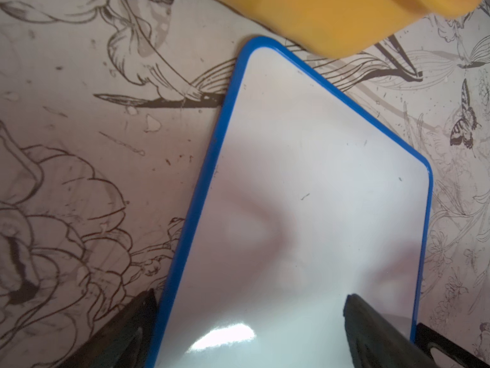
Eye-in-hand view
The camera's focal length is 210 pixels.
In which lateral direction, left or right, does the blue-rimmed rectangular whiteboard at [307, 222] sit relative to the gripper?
Easy: right.

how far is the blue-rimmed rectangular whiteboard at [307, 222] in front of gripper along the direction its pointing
49 millimetres along the approach axis.

